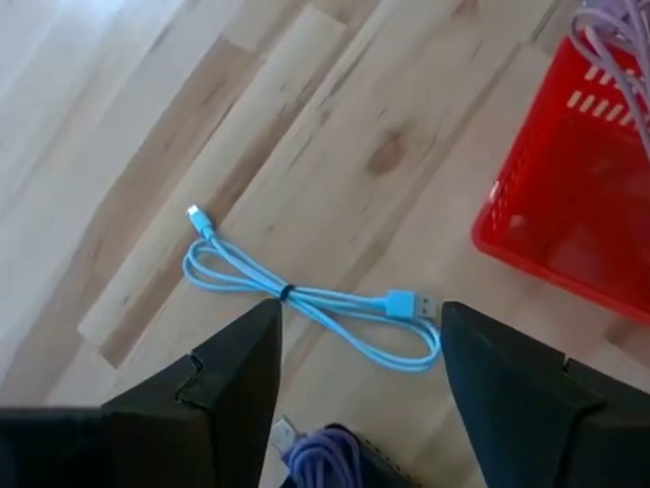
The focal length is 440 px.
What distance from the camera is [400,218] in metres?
0.269

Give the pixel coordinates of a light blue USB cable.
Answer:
[305, 293]

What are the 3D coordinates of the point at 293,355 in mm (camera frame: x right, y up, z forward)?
(-20, -69, 271)

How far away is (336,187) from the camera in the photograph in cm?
28.0

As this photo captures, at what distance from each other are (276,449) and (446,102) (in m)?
0.237

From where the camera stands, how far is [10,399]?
0.307 meters

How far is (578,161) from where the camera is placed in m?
0.251

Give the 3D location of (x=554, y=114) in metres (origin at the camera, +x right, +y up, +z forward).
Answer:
(0.127, 0.072, 0.244)

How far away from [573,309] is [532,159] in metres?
0.087

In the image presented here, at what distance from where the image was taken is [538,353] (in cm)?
7.5

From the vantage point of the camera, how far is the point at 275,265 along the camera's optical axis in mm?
281

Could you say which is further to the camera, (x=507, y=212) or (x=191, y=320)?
(x=191, y=320)

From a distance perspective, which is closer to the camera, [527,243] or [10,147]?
[527,243]

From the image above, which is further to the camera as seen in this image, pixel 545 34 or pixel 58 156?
pixel 58 156

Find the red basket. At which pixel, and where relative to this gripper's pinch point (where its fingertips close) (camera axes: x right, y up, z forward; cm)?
(534, 232), offset (11.1, 2.7, 14.2)

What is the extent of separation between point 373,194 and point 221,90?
5.17 inches

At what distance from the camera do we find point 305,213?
0.281 m

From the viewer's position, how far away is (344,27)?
0.293 metres

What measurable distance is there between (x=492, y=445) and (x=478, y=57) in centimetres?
25.4
